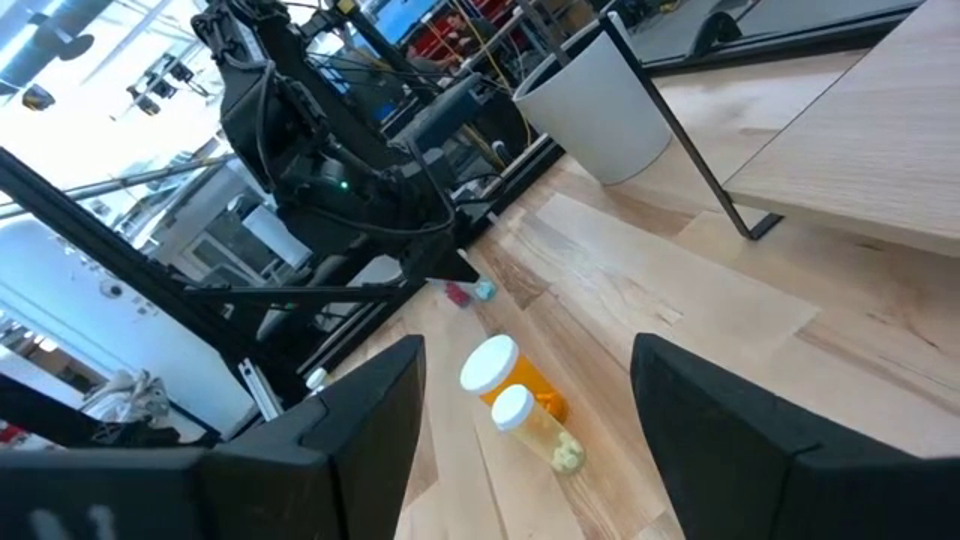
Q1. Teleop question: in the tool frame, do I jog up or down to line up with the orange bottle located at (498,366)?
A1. In gripper coordinates, pointing straight at the orange bottle located at (498,366) requires the gripper to move down.

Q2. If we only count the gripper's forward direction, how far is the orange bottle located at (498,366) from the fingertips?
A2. The orange bottle located at (498,366) is 16.6 centimeters ahead.

